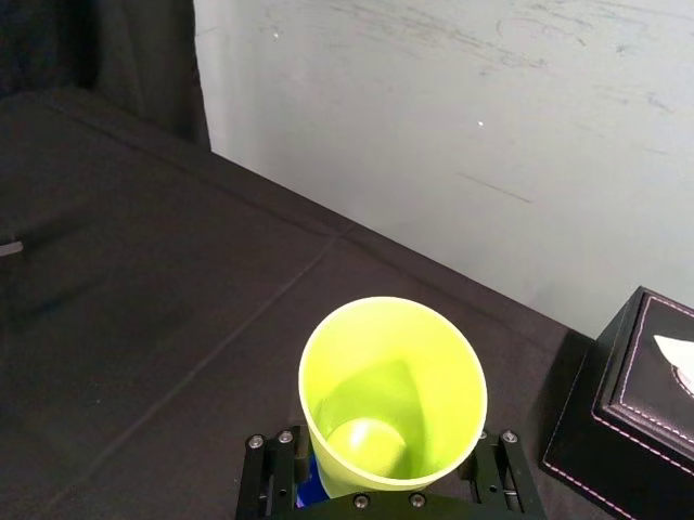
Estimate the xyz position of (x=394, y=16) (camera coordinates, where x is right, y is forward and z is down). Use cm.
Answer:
(6.2, 61.2, -36.2)

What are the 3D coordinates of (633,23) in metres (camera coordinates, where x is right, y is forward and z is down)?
(0.307, 0.460, -0.265)

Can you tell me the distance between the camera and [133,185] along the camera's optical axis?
52.4cm

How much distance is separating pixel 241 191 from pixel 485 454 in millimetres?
453

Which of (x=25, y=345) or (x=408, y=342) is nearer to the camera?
(x=408, y=342)

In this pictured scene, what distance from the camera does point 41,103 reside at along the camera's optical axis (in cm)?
65.4

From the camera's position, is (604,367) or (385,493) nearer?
(385,493)

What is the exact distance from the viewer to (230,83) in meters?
0.893

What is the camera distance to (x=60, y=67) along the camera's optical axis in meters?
0.683

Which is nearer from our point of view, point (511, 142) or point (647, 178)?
point (647, 178)

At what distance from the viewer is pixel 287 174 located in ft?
3.082

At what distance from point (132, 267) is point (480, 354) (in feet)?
1.141

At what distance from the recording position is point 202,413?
0.325 m

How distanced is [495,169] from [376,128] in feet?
0.706

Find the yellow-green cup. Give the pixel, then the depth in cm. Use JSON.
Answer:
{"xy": [390, 388], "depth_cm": 17.9}

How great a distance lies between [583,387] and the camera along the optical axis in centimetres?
31.3

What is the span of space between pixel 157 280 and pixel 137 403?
0.435 feet

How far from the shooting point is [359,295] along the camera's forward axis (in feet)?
1.386
